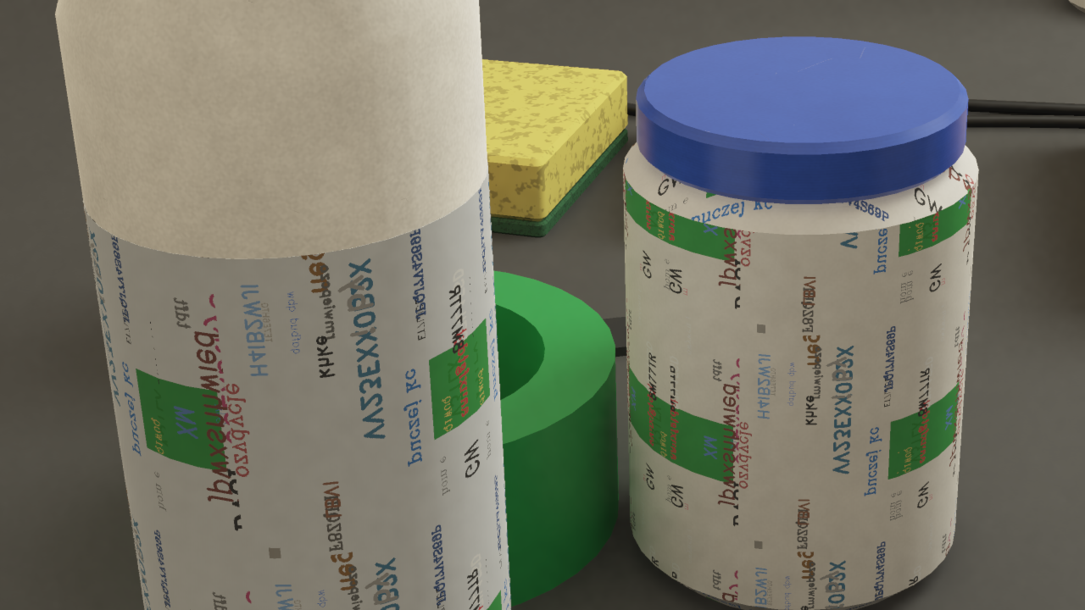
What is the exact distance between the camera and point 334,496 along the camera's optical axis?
0.359m

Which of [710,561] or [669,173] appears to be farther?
[710,561]

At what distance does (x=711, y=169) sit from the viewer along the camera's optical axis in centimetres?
44.6

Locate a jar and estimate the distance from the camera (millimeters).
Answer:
[798, 319], 450 millimeters

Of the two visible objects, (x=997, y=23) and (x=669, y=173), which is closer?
(x=669, y=173)

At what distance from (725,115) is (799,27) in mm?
477

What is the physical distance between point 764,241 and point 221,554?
14.8 cm

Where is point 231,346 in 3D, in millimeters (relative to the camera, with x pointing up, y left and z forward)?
(-7, 55, 345)

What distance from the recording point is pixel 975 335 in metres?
0.628

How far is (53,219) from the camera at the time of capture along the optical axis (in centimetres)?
74.2

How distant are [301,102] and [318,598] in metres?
0.098

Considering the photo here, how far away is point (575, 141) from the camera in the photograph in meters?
0.729

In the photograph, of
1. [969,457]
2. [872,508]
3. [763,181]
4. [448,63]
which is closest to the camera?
[448,63]

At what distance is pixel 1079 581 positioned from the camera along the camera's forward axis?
50.2 cm

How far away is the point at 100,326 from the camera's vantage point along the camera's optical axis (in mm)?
657

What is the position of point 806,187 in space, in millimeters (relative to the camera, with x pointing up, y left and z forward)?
(26, -59, 440)

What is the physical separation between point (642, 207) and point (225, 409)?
0.146 m

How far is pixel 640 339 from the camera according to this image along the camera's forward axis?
1.585 feet
